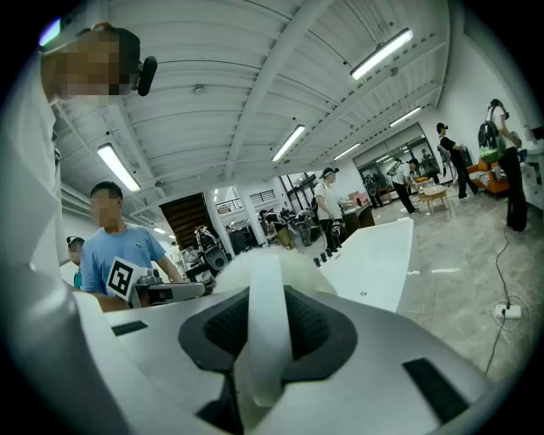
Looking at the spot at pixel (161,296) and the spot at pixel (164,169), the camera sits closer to the spot at pixel (161,296).
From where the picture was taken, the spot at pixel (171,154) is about 174 cm away.
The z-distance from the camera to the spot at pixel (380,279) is 102 cm.
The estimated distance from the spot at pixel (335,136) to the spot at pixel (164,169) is 443 cm.
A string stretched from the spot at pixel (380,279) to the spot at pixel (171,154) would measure 342 cm.
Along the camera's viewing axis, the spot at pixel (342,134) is 319 cm out.
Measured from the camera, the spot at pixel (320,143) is 341 cm away.
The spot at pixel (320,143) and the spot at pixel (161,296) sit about 443 cm from each other.
